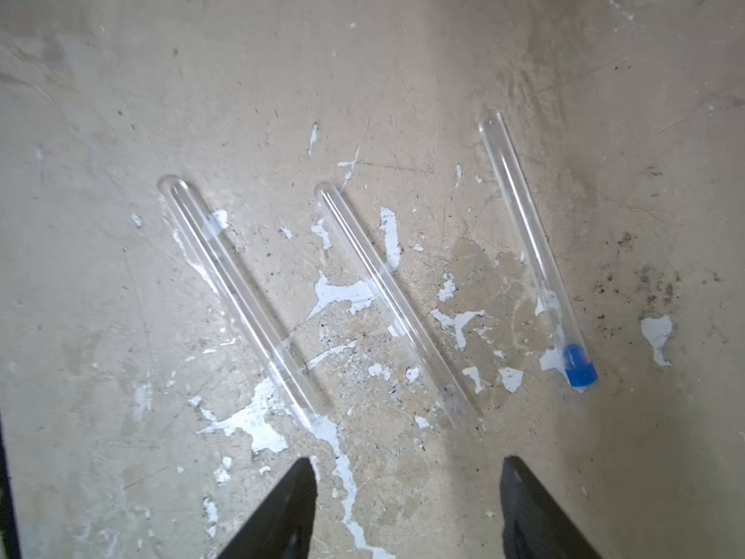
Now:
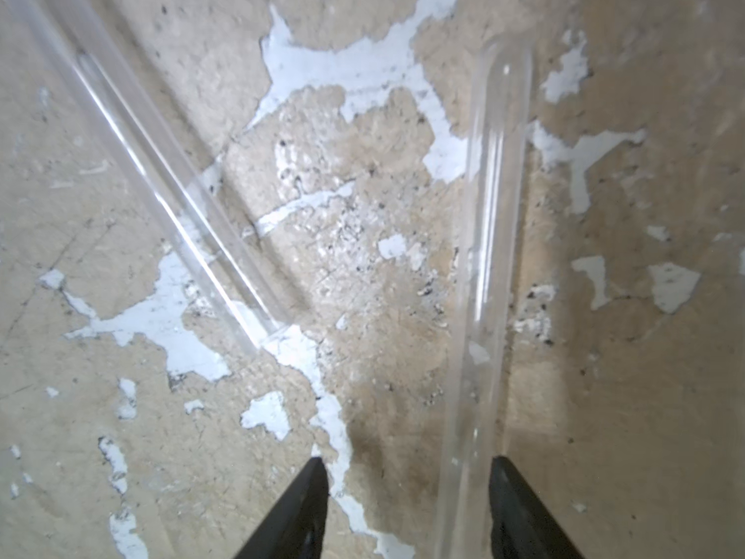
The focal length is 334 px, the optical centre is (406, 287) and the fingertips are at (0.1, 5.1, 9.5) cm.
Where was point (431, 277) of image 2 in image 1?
[395, 383]
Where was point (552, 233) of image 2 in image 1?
[450, 357]
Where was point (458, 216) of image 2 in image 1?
[405, 352]
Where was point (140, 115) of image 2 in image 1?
[255, 316]
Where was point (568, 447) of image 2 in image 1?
[476, 474]
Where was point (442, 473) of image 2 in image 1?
[409, 499]
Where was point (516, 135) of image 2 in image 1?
[429, 315]
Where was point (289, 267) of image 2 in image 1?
[323, 384]
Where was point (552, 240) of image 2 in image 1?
[451, 360]
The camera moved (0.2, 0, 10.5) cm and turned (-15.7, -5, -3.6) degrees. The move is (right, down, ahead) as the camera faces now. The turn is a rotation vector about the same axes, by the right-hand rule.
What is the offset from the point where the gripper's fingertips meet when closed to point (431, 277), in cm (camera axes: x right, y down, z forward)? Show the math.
Match in image 1: (395, 383)
Lens distortion: small, but non-square pixels can throw off triangulation
Depth ≈ 9.7 cm
Right of the camera = (x − centre x) × depth / focal length = (431 − 406) × 9.7 / 334 = 0.7 cm
Down from the camera = (y − centre y) × depth / focal length = (277 − 287) × 9.7 / 334 = -0.3 cm
From the fingertips = (right, down, depth) − fingertips = (0.7, -0.3, 9.7) − (0.1, 5.1, 9.5) = (0.6, -5.4, 0.2) cm
Would closing now pinch that exact spot? no
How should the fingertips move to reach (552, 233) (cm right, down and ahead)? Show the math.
Match in image 1: (450, 357)
Lens distortion: small
Without the rotation = (450, 357) rotated by (15.7, 5, 3.6) degrees = (477, 268)
Parallax in x = 477 − 552 = -75 px
Pixels from centre = 477 − 406 = 71 px
Depth = (focal length × move right − pixels from centre × move ahead) / parallax = (334 × 0.2 − 71 × 10.5) / (-75) = (66.8 − 745.5) / (-75) = -678.7 / (-75) = 9.0 cm
Right of the camera = (x − centre x) × depth / focal length = (552 − 406) × 9.0 / 334 = 3.9 cm
Down from the camera = (y − centre y) × depth / focal length = (233 − 287) × 9.0 / 334 = -1.5 cm
From the fingertips = (right, down, depth) − fingertips = (3.9, -1.5, 9.0) − (0.1, 5.1, 9.5) = (3.8, -6.6, -0.5) cm
Would closing now pinch that exact spot? no
